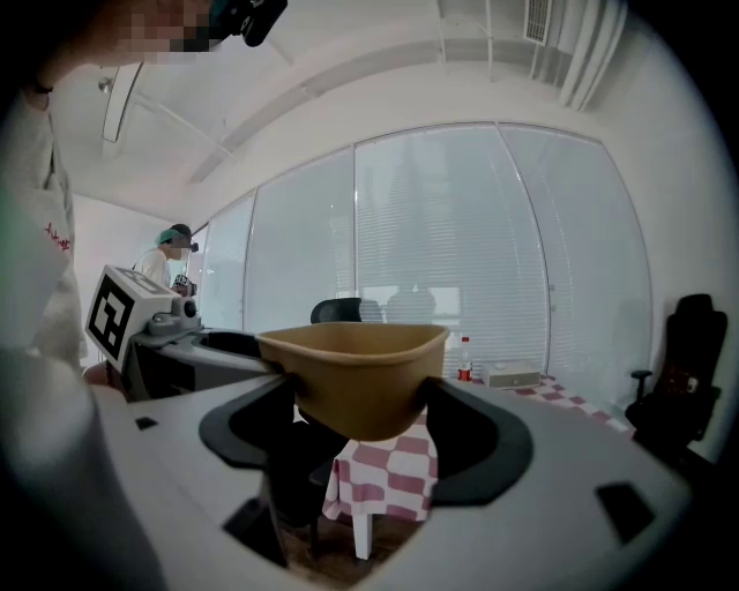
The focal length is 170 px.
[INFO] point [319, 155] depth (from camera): 120.4 cm
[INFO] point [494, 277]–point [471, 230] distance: 27.9 cm
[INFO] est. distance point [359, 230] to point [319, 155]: 85.6 cm
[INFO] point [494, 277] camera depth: 76.5 cm
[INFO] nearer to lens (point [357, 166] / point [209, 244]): point [357, 166]
